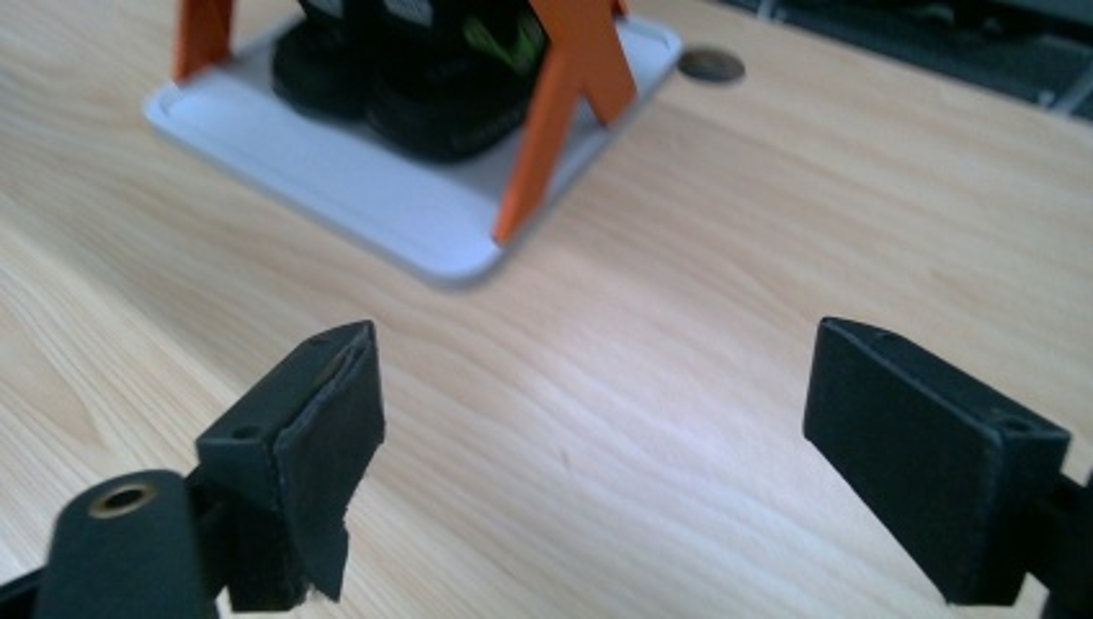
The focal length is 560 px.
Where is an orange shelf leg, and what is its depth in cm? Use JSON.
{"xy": [202, 42], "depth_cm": 33.7}
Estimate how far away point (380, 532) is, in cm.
20.2
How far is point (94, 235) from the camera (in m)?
0.280
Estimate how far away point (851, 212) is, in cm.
30.4
